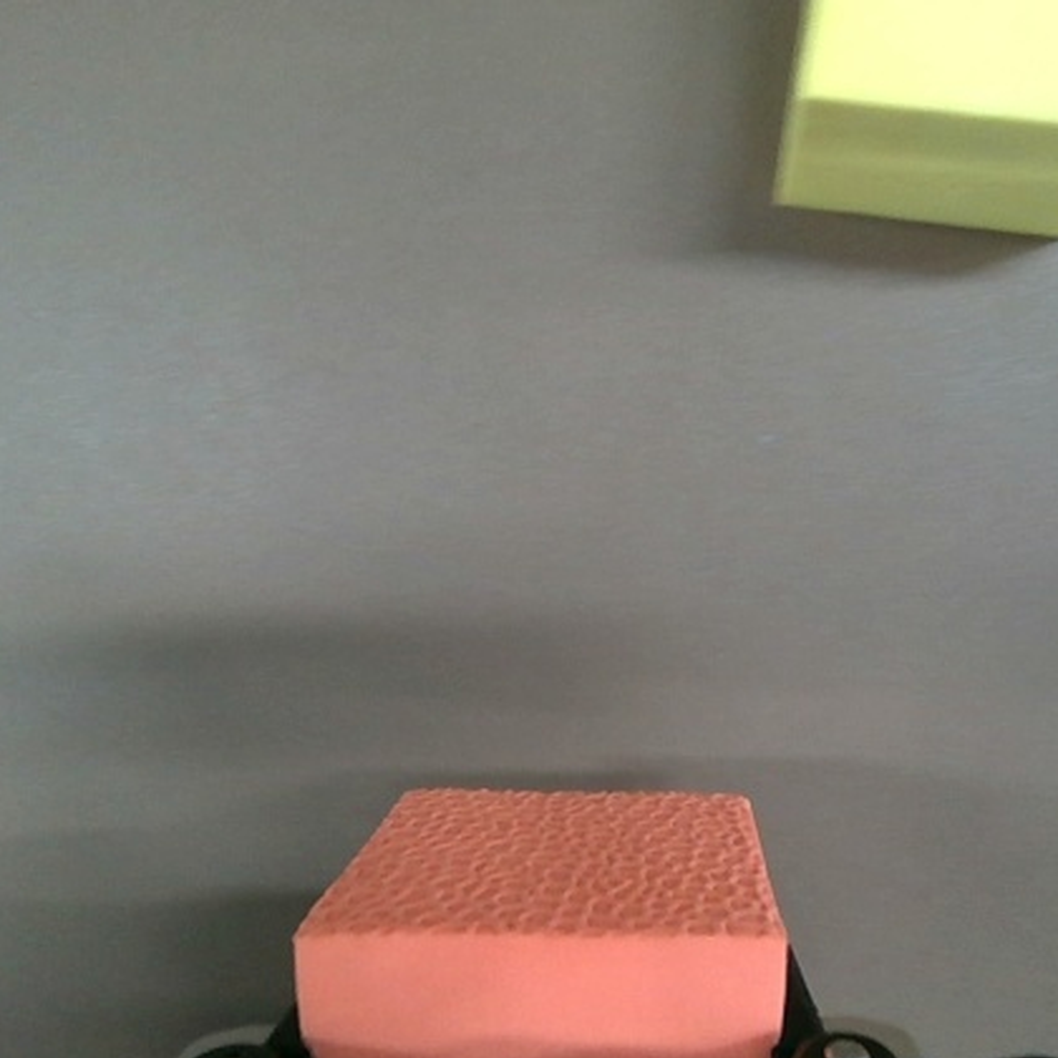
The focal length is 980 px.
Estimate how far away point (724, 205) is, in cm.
20.7
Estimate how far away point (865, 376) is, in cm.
21.0
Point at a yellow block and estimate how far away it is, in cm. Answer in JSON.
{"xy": [1006, 114], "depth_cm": 14.9}
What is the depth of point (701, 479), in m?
0.214
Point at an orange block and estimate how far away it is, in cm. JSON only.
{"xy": [540, 976], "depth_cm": 10.9}
